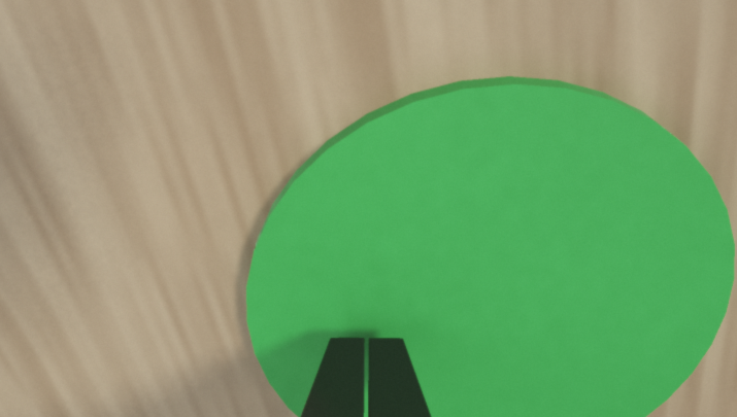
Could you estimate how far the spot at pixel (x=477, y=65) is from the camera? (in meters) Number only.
0.092
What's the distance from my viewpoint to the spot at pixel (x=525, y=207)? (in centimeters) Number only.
10.0
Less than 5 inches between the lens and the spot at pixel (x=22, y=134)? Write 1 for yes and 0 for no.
1
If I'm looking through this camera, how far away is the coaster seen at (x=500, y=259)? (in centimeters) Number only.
10.5
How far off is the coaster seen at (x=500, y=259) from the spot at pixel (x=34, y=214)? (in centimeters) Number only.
8.0
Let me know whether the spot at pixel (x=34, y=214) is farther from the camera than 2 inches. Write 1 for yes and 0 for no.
1
